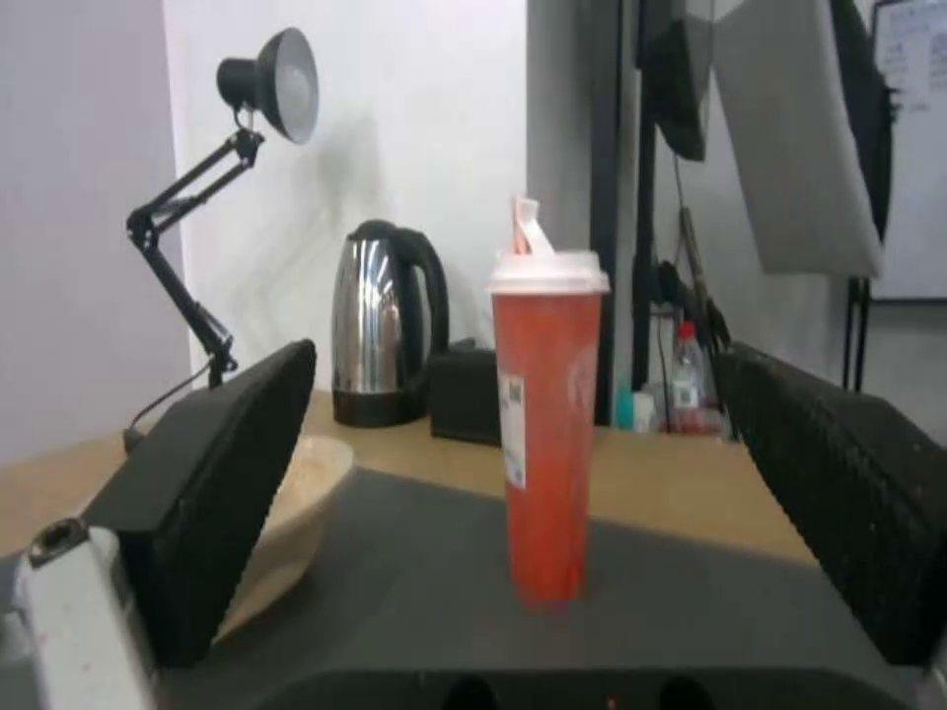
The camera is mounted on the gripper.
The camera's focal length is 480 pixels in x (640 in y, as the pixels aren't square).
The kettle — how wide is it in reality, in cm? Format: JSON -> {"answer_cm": 18.2}
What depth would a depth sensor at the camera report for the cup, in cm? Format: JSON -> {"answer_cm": 29.4}
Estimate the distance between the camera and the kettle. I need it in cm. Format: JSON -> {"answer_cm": 73.0}
